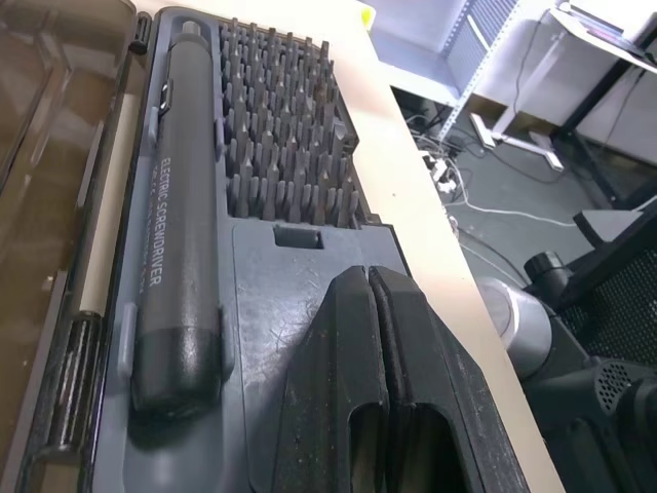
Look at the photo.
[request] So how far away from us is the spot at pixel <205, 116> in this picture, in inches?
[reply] 5.0 in
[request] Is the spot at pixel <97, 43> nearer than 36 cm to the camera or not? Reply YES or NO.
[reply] YES
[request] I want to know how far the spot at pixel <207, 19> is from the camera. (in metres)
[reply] 0.183 m
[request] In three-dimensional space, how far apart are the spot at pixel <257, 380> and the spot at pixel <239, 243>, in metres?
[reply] 0.038 m
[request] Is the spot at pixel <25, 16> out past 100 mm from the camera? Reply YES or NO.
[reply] YES
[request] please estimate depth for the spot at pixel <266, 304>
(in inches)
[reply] 3.8 in
